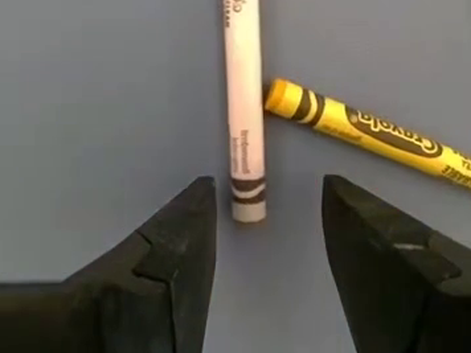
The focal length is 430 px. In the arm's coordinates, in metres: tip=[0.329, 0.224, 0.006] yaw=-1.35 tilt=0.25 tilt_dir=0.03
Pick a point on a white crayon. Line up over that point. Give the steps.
White crayon: at (240, 49)
Going straight down, the gripper lands at: (271, 200)
Offset right in the picture: about -0.009 m
Offset up in the picture: about 0.038 m
Picture right, in the arm's axes = (cos(yaw), sin(yaw)) = (cos(-1.35), sin(-1.35)) = (0.219, -0.976)
Picture up, in the arm's axes = (-sin(yaw), cos(yaw)) = (0.976, 0.219)
Move = offset right * picture right + offset up * picture up = -0.009 * (0.219, -0.976) + 0.038 * (0.976, 0.219) = (0.035, 0.017) m
New position = tip + move = (0.329, 0.224) + (0.035, 0.017) = (0.364, 0.241) m
Distance to move = sqrt(0.035^2 + 0.017^2) = 0.039 m
Lined up already (within 0.02 m)? 0.039 >= 0.02, so no
